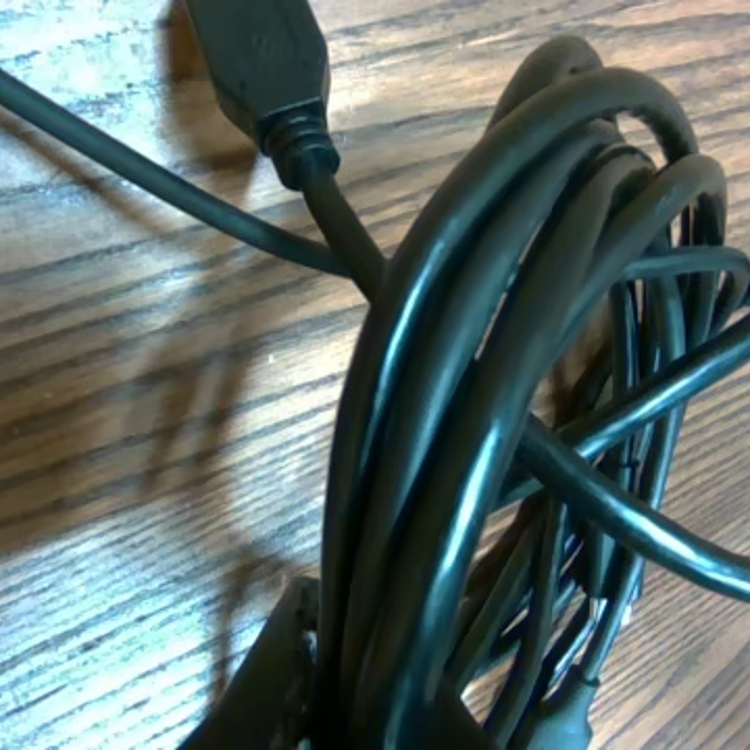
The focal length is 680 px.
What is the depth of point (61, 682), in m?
0.111
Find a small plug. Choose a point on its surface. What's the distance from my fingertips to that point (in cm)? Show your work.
Where the fingertips would meet: at (347, 615), depth: about 9.5 cm
Small plug: at (261, 40), depth: about 9.2 cm
Forward = object depth - fingertip depth = 9.2 - 9.5 = -0.3 cm
Right of the fingertips: about -1.2 cm
Down from the fingertips: about -7.9 cm
Distance = sqrt(forward^2 + right^2 + down^2) = sqrt((-0.3)^2 + (-1.2)^2 + (-7.9)^2) = 8.0 cm
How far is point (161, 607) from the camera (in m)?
0.117
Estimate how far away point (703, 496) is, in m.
0.177
